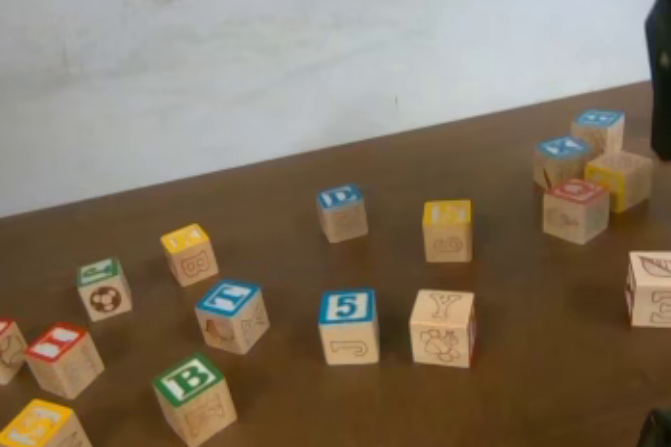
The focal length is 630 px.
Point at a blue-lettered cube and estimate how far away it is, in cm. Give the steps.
Pixel: (348, 305)
Endpoints: (348, 291), (348, 363)
Span in pixels = 363 - 291 = 72 px
True span ~ 4.0 cm
Depth = focal length * true span / span in pixels = 630 * 4.0 / 72 = 35.0 cm
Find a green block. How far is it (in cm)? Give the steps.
Pixel: (193, 374)
Endpoints: (165, 394), (212, 364)
Span in pixels = sqrt((212 - 165)**2 + (394 - 364)**2) = 56 px
True span ~ 2.8 cm
Depth = focal length * true span / span in pixels = 630 * 2.8 / 56 = 31.5 cm
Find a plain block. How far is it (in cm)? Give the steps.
Pixel: (442, 316)
Endpoints: (440, 365), (445, 292)
Span in pixels = sqrt((445 - 440)**2 + (365 - 292)**2) = 73 px
True span ~ 3.9 cm
Depth = focal length * true span / span in pixels = 630 * 3.9 / 73 = 33.7 cm
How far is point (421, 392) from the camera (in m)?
0.327
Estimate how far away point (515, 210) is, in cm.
45.9
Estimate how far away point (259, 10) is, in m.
0.553
